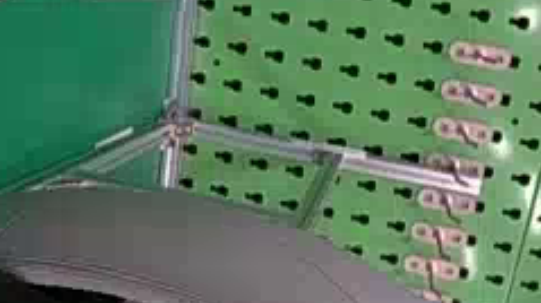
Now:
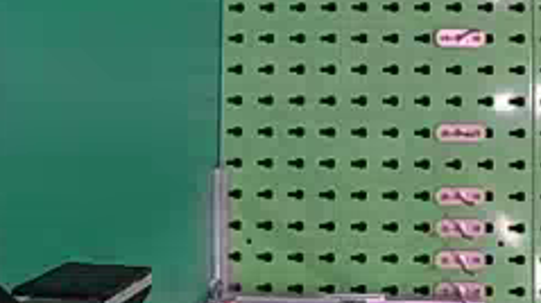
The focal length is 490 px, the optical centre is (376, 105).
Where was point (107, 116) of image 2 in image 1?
out of view
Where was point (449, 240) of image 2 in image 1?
[454, 106]
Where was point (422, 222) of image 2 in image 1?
[426, 79]
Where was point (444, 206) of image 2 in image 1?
[457, 64]
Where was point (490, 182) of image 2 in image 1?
[519, 44]
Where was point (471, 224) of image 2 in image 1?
[485, 92]
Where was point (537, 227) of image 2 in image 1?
out of view
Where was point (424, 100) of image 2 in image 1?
out of view
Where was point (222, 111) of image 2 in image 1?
out of view
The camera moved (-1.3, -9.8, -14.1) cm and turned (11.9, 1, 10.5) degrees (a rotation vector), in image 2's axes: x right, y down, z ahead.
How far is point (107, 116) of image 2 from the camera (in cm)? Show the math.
Same point in image 1: out of view, so can't triangulate
Depth ≈ 47.5 cm
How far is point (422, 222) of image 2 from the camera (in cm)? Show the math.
Same point in image 1: (426, 79)
Lens distortion: small
Corrected for the turn = (426, 79) rotated by (-11.9, -1, -10.5) degrees = (422, 173)
Disparity in y = 173 − 222 = -49 px
Pixels from centre = 173 − 105 = 68 px
Depth = (focal length × move down − pixels from centre × move ahead) ÷ disparity = (490 × (-9.8) − 68 × (-14.1)) ÷ (-49) = (-4802 − (-958.8)) ÷ (-49) = -3843.2 ÷ (-49) = 78.4 cm
